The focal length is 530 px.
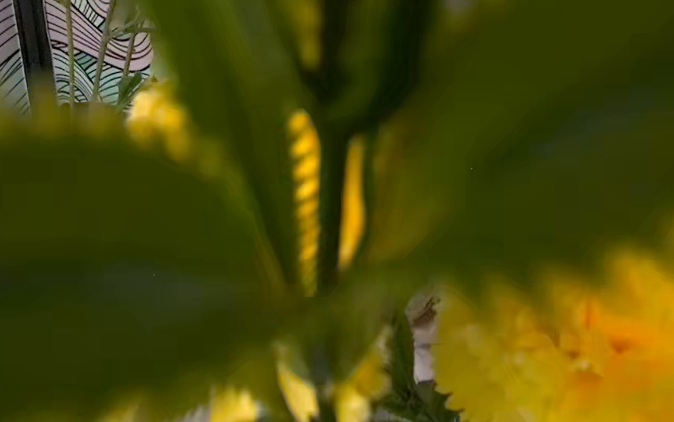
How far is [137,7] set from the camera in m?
0.058

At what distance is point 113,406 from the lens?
5.9cm

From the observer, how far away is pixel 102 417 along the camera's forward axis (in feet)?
0.194

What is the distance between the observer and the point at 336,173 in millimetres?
68

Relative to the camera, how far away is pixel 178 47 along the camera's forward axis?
0.059m

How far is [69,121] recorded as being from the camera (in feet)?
0.207

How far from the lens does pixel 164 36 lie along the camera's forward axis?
0.059 m
